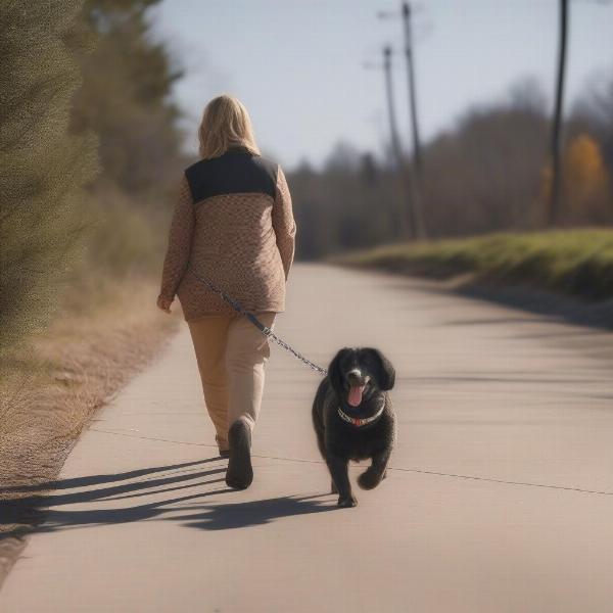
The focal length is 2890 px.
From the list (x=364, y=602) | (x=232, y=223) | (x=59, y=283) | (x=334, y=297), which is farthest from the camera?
(x=334, y=297)

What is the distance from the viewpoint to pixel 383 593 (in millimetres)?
10812

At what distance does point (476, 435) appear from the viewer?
18750 millimetres

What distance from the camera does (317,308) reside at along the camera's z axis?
49250mm

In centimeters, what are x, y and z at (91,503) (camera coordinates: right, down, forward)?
(-107, 97, 1430)

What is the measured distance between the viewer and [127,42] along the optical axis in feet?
212

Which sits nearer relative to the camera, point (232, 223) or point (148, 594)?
point (148, 594)

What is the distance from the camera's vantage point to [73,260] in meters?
18.2

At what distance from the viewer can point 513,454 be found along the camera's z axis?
17.2 metres

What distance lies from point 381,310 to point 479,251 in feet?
105

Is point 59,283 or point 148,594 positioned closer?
point 148,594

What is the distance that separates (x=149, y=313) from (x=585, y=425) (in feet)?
75.3

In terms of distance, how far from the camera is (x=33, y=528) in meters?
13.1

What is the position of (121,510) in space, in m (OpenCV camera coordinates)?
(-0.90, 0.99, 13.96)

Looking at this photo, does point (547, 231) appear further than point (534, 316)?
Yes

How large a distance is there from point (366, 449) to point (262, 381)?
163 centimetres

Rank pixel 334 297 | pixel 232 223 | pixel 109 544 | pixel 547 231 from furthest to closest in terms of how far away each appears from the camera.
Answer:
1. pixel 547 231
2. pixel 334 297
3. pixel 232 223
4. pixel 109 544

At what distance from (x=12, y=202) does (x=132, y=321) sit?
21.0 metres

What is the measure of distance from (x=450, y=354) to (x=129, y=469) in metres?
14.7

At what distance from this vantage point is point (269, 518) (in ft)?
44.2

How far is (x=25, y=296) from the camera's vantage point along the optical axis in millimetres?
17328

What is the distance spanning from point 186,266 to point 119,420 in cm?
447

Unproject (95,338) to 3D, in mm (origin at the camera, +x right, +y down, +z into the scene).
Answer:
(-2395, 365, 32781)
